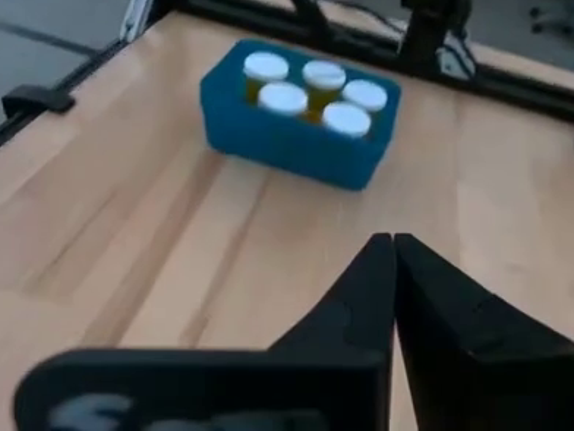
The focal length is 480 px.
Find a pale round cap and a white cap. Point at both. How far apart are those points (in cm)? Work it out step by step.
Pale round cap: at (281, 96), depth ≈ 44.3 cm
White cap: at (347, 120), depth ≈ 43.7 cm
Difference in the image plane ≈ 6.6 cm
Depth difference = 44.3 - 43.7 = 0.6 cm
Total distance = √(difference in the image plane² + depth difference²) = √(6.6² + 0.6²) = 6.6 cm
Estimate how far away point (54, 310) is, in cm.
31.4
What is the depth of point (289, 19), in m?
0.69
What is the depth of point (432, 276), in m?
0.08
